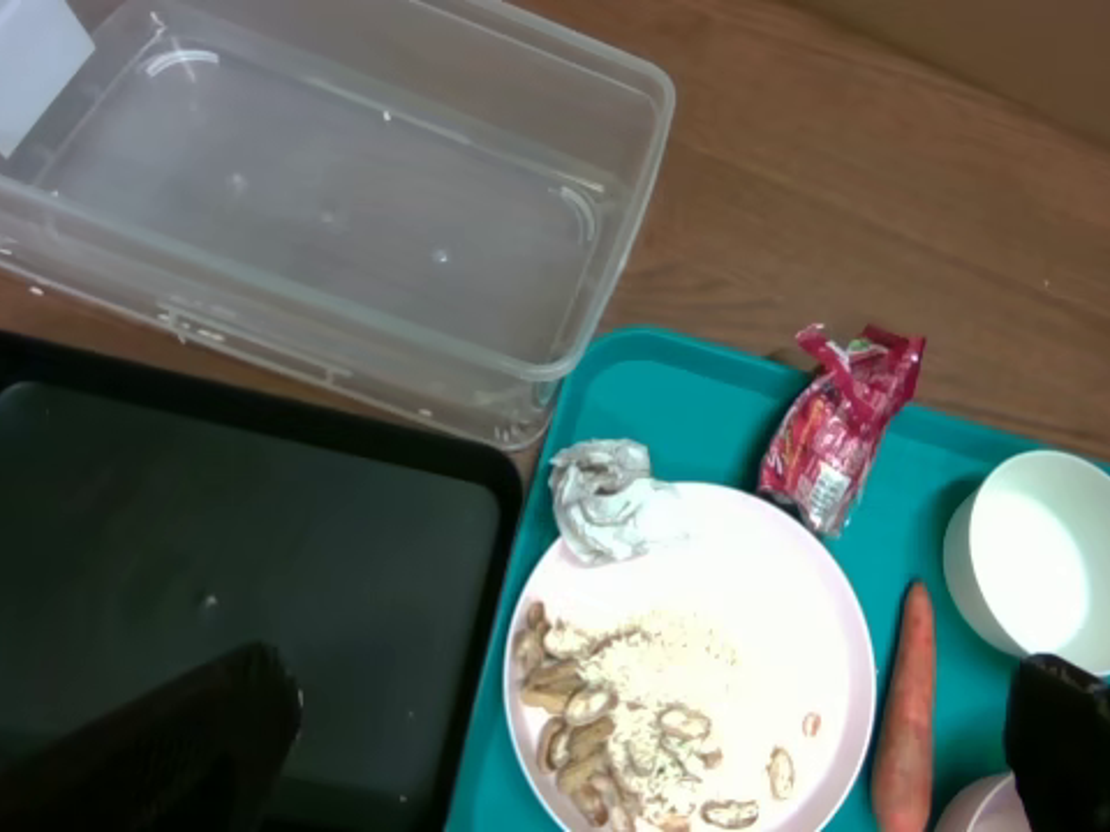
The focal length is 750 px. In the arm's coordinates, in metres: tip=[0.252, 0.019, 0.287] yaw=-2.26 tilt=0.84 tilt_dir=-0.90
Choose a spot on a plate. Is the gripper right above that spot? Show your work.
Plate: at (750, 576)
Spot straight below the gripper: (512, 695)
Error right in the image ≈ 0.120 m
Error up in the image ≈ 0.060 m
Image right, in the arm's axes = (cos(yaw), sin(yaw)) = (cos(-2.26), sin(-2.26)) = (-0.636, -0.772)
Image up, in the arm's axes = (-sin(yaw), cos(yaw)) = (0.772, -0.636)
Move = error right × image right + error up × image up = 0.120 × (-0.636, -0.772) + 0.060 × (0.772, -0.636) = (-0.030, -0.131) m
Target = tip + move = (0.252, 0.019) + (-0.030, -0.131) = (0.222, -0.112) m
Distance to move = √((-0.030)² + (-0.131)²) = 0.134 m
Lined up (within 0.02 m)? 0.134 ≥ 0.02, so no
